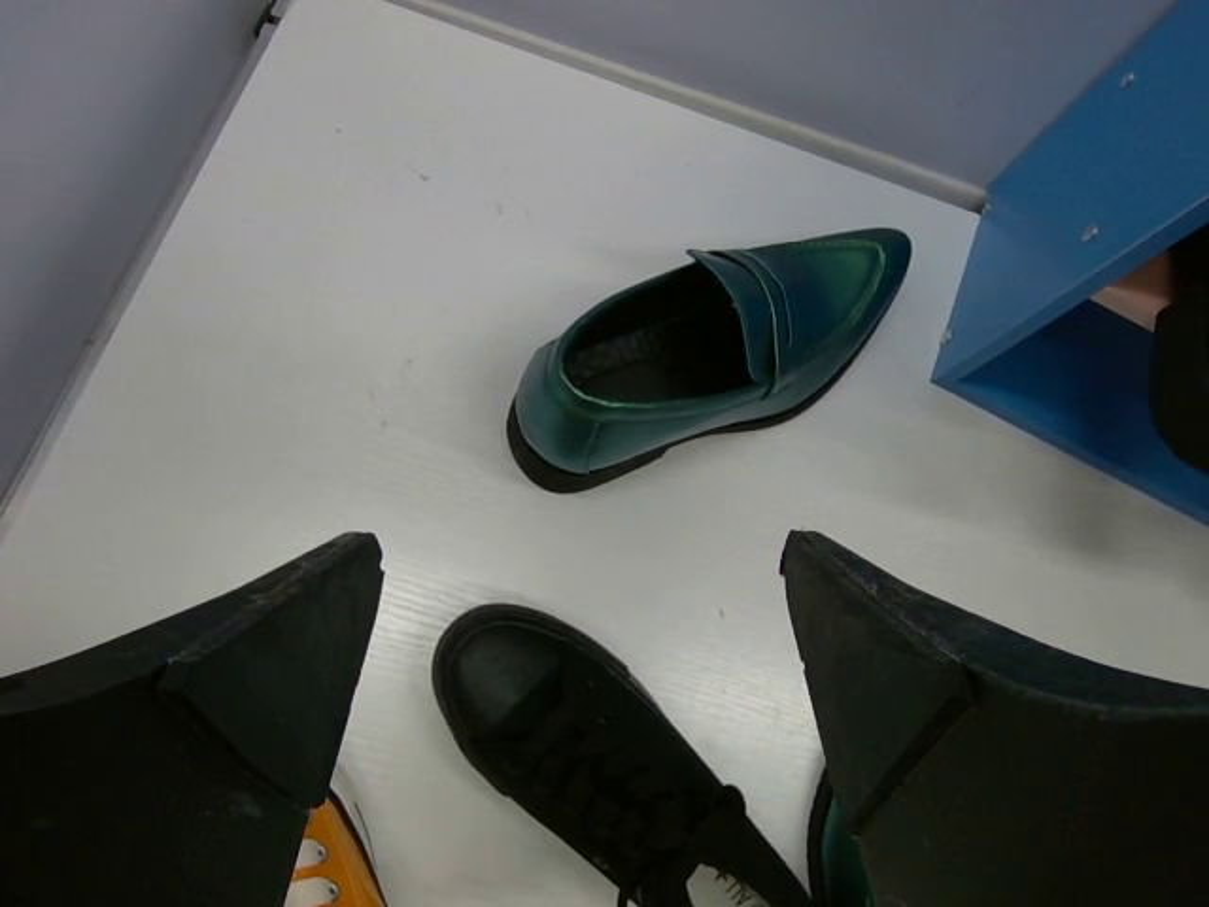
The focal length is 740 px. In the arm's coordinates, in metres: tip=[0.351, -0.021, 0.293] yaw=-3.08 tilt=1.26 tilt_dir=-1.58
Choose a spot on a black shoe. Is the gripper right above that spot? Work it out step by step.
Black shoe: pixel (543, 709)
Going straight down, the gripper lands at: (505, 662)
Gap right in the image ≈ 0.019 m
Gap up in the image ≈ -0.022 m
Image right, in the arm's axes = (cos(yaw), sin(yaw)) = (cos(-3.08), sin(-3.08)) = (-0.998, -0.062)
Image up, in the arm's axes = (-sin(yaw), cos(yaw)) = (0.062, -0.998)
Move = gap right × image right + gap up × image up = 0.019 × (-0.998, -0.062) + (-0.022) × (0.062, -0.998) = (-0.020, 0.021) m
Goal = tip + move = (0.351, -0.021) + (-0.020, 0.021) = (0.331, 0.000) m
Distance to move = √((-0.020)² + 0.021²) = 0.029 m
Lined up (within 0.02 m)? 0.029 ≥ 0.02, so no
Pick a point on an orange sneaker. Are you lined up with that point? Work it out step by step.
Orange sneaker: pixel (333, 870)
Going straight down, the gripper lands at: (505, 662)
Gap right in the image ≈ -0.072 m
Gap up in the image ≈ -0.090 m
Image right, in the arm's axes = (cos(yaw), sin(yaw)) = (cos(-3.08), sin(-3.08)) = (-0.998, -0.062)
Image up, in the arm's axes = (-sin(yaw), cos(yaw)) = (0.062, -0.998)
Move = gap right × image right + gap up × image up = -0.072 × (-0.998, -0.062) + (-0.090) × (0.062, -0.998) = (0.066, 0.094) m
Goal = tip + move = (0.351, -0.021) + (0.066, 0.094) = (0.417, 0.073) m
Distance to move = √(0.066² + 0.094²) = 0.115 m
Lined up (within 0.02 m)? 0.115 ≥ 0.02, so no
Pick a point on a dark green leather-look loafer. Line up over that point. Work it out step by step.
Dark green leather-look loafer: pixel (737, 339)
Going straight down, the gripper lands at: (505, 662)
Gap right in the image ≈ 0.121 m
Gap up in the image ≈ 0.175 m
Image right, in the arm's axes = (cos(yaw), sin(yaw)) = (cos(-3.08), sin(-3.08)) = (-0.998, -0.062)
Image up, in the arm's axes = (-sin(yaw), cos(yaw)) = (0.062, -0.998)
Move = gap right × image right + gap up × image up = 0.121 × (-0.998, -0.062) + 0.175 × (0.062, -0.998) = (-0.110, -0.182) m
Goal = tip + move = (0.351, -0.021) + (-0.110, -0.182) = (0.241, -0.203) m
Distance to move = √((-0.110)² + (-0.182)²) = 0.213 m
Lined up already (within 0.02 m)? 0.213 ≥ 0.02, so no
